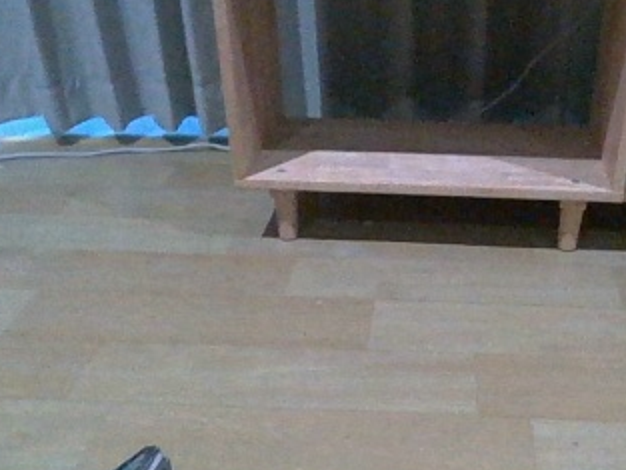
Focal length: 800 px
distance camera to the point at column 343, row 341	1.05 m
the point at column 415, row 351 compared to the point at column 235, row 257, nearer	the point at column 415, row 351
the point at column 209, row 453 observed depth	0.87 m
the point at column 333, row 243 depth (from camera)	1.32 m
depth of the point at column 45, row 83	1.75 m
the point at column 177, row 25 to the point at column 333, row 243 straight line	0.63 m
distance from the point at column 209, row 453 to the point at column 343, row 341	0.26 m
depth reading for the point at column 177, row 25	1.67 m
